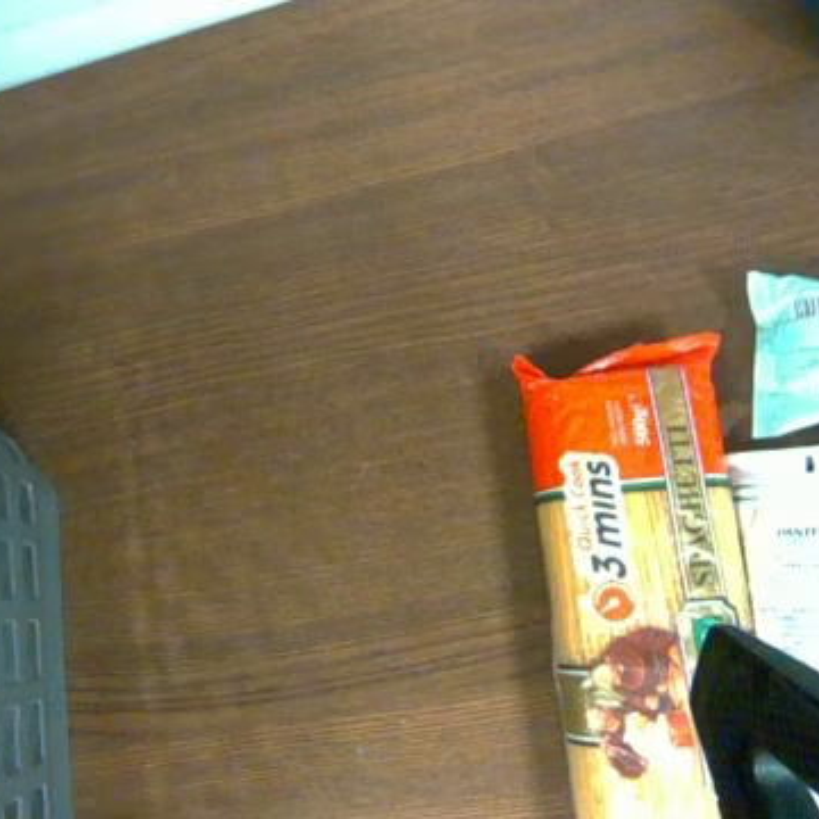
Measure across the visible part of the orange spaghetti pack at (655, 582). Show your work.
True span: about 8.2 cm
Edge pixels: (550, 597), (746, 570)
Apparent span = sqrt((746 - 550)^2 + (597 - 570)^2) = 198 px
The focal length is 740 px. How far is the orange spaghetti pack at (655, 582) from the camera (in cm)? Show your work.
Depth = focal length * true span / apparent span = 740 * 8.2 / 198 = 30.6 cm
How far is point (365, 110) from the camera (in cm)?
44.2
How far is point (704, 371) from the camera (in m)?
0.336
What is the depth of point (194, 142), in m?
0.461
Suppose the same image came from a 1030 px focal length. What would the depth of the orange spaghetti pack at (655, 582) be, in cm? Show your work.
Depth = focal length * true span / apparent span = 1030 * 8.2 / 198 = 42.7 cm
